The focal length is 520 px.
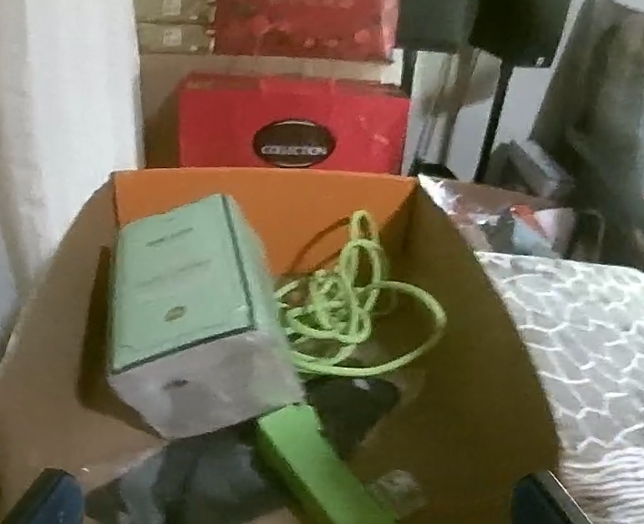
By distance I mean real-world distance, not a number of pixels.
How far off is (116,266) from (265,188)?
0.13 m

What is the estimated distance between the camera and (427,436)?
0.30 meters

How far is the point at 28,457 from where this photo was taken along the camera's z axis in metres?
0.21

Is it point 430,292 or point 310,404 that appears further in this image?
point 430,292

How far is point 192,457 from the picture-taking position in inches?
10.83

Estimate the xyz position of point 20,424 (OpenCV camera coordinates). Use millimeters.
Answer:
(-145, 74, 209)

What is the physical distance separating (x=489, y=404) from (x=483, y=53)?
1087 mm

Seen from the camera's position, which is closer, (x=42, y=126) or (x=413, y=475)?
(x=413, y=475)

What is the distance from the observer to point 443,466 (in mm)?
281

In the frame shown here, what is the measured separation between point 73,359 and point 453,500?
0.793ft

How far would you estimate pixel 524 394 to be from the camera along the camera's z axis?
23.9cm

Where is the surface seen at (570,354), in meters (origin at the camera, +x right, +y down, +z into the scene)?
(0.209, 0.072, 0.392)

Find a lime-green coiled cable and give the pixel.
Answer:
(359, 308)

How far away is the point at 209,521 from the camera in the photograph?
0.800 feet

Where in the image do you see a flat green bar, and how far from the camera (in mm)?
(326, 484), 248 mm

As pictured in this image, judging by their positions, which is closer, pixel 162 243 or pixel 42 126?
pixel 162 243

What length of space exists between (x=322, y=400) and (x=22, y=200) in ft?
0.99

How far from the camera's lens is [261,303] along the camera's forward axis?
263mm

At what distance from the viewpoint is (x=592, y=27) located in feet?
3.44

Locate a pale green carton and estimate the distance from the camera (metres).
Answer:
(192, 300), 0.261 metres
